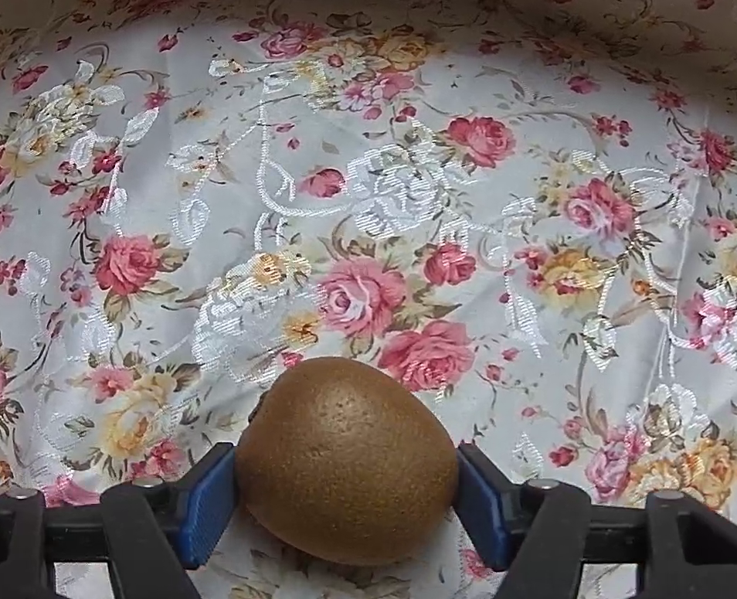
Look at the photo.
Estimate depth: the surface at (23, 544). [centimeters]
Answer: 7.0 cm
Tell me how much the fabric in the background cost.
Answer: The photo doesn't show what the fabric cost, so I can't tell.
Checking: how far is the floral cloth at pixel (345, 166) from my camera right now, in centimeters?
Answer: 20.4 cm
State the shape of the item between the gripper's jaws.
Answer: It is a rounded, slightly lopsided oval.
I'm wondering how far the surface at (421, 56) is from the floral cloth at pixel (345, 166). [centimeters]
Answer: 6.5 cm
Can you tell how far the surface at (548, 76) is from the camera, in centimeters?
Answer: 22.7 cm
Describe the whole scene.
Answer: A black gripper with blue pads holds a smooth brown object that looks like a kiwi. Behind it is a pale, shiny cloth printed with pink, red and yellow roses and green-brown leaves, with white woven flower patterns as well.
